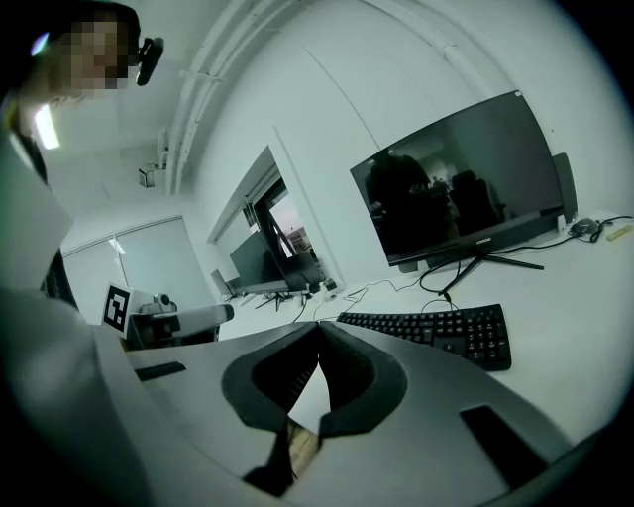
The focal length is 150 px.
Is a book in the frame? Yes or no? no
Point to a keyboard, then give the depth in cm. <436, 330>, 24.1 centimeters
